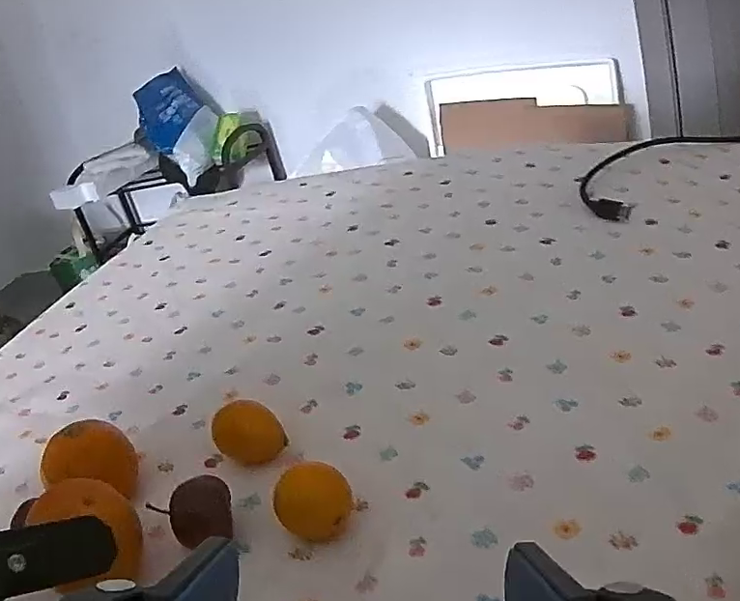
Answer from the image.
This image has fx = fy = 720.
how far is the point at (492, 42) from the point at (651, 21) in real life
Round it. About 0.4 m.
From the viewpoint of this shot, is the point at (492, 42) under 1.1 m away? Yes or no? No.
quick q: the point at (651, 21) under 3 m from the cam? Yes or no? Yes.
